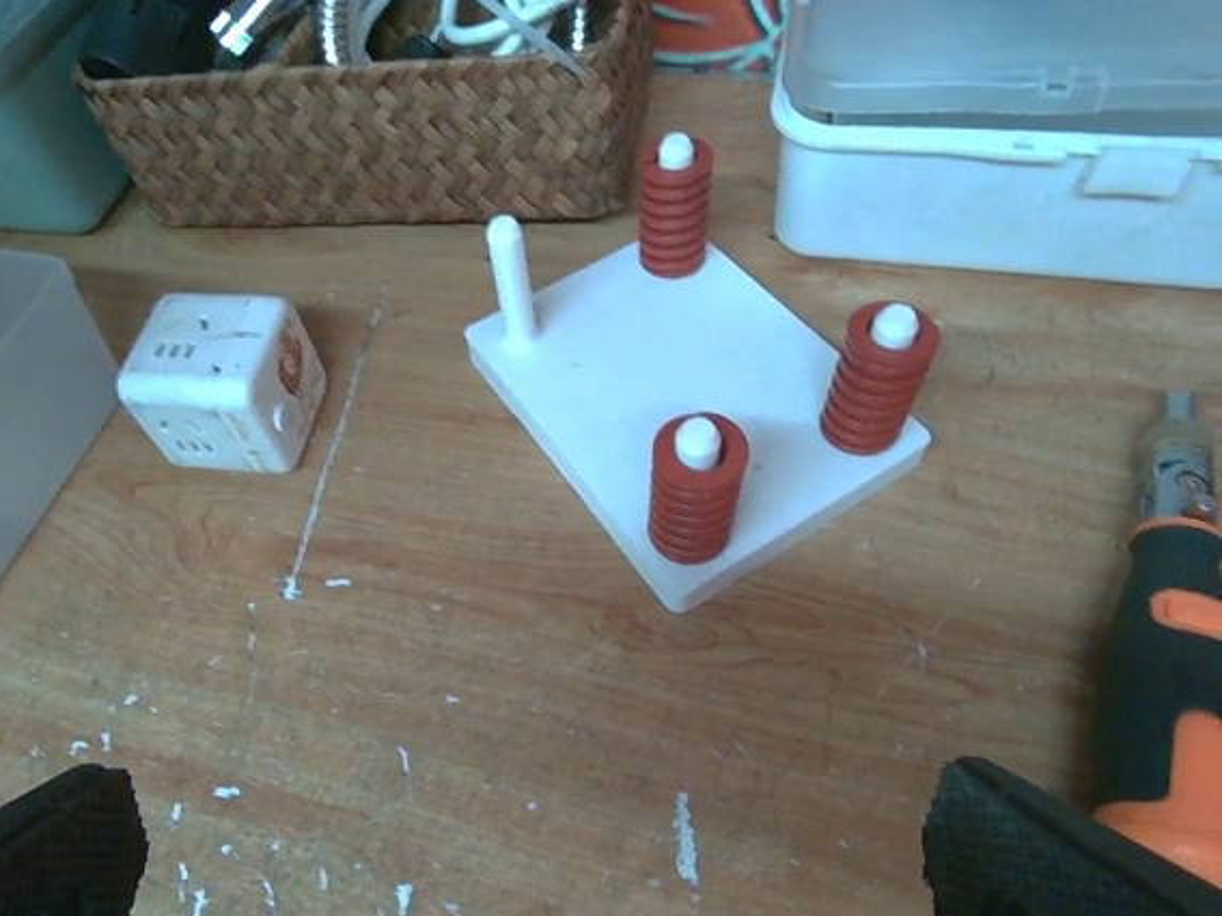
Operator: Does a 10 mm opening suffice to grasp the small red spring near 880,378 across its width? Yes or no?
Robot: No
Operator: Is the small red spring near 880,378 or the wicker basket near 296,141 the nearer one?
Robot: The small red spring
